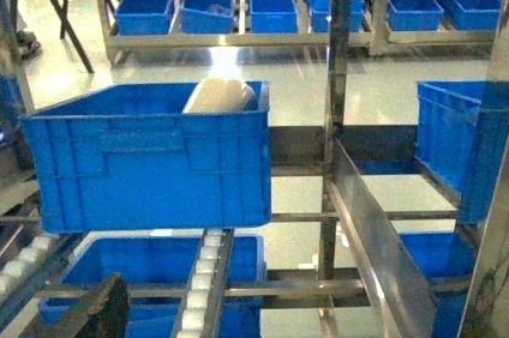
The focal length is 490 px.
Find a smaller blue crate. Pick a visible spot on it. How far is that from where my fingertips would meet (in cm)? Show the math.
Where the fingertips would meet: pixel (333, 294), depth ~ 10.0 cm
Smaller blue crate: pixel (148, 152), depth ~ 62.3 cm
Forward = object depth - fingertip depth = 62.3 - 10.0 = 52.3 cm
Right of the fingertips ~ -19.2 cm
Down from the fingertips ~ -6.3 cm
Straight-line distance = sqrt(forward**2 + right**2 + down**2) = sqrt(52.3**2 + (-19.2)**2 + (-6.3)**2) = 56.1 cm
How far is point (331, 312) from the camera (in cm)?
119.1
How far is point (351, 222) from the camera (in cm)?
80.3
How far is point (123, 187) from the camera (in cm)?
63.9
